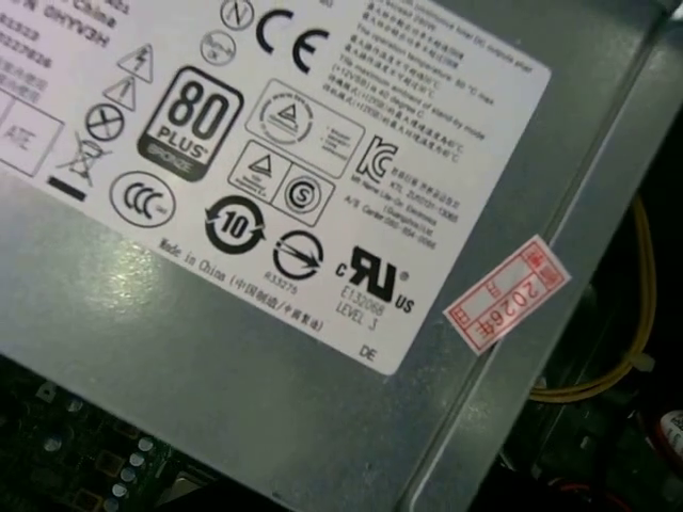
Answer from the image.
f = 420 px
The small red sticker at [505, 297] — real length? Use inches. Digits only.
0.6
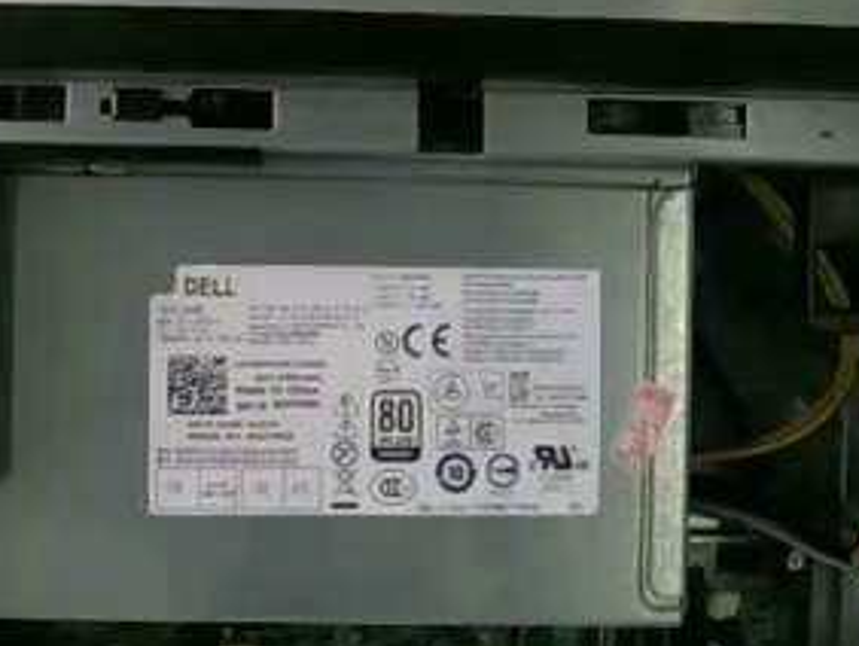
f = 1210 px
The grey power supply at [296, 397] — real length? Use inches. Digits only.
4.5
